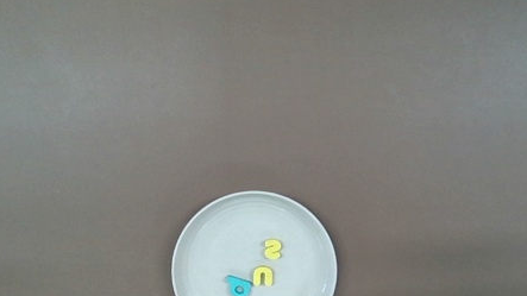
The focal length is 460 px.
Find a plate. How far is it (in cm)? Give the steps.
Location: (253, 274)
Edge pixels: (171, 271), (336, 271)
Size in pixels = 336 - 171 = 165 px
Real size ≈ 19.8 cm
Depth = focal length · real size / size in pixels = 460 · 19.8 / 165 = 55.2 cm
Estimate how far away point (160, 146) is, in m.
0.55
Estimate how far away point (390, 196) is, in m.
0.56
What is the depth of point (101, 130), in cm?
55.1
